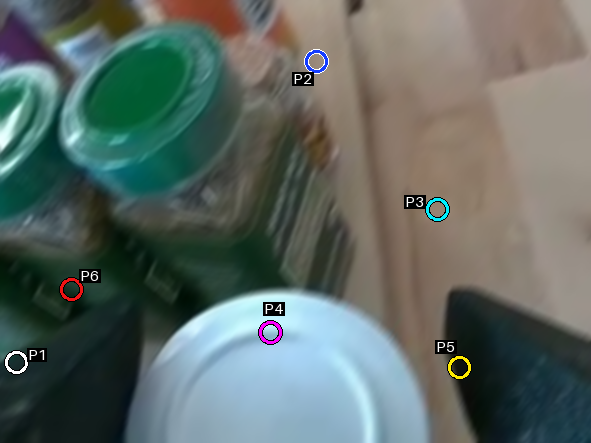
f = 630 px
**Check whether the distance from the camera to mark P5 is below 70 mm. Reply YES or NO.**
NO

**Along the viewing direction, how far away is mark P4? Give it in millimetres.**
89

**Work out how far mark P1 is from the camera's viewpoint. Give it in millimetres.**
73

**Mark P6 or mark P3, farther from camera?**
mark P3

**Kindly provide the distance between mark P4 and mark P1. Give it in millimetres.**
34

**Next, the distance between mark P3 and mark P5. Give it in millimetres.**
178

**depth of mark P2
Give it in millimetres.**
285

